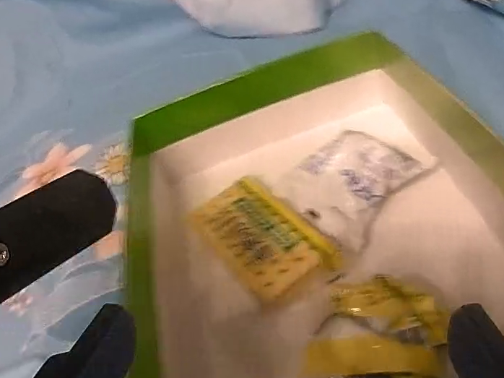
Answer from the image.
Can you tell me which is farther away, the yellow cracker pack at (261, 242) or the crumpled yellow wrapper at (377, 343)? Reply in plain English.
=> Of the yellow cracker pack at (261, 242) and the crumpled yellow wrapper at (377, 343), the more remote from the camera is the yellow cracker pack.
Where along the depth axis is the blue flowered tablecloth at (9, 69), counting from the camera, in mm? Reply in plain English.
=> In this image, the depth of the blue flowered tablecloth at (9, 69) is roughly 556 mm.
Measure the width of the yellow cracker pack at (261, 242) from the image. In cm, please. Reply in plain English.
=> In reality, the yellow cracker pack at (261, 242) is 5.6 cm wide.
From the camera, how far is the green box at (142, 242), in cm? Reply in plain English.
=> The depth of the green box at (142, 242) is 23.9 cm.
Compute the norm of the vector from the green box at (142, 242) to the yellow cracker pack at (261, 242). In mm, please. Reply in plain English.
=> The estimated distance from the yellow cracker pack at (261, 242) to the green box at (142, 242) is 71 mm.
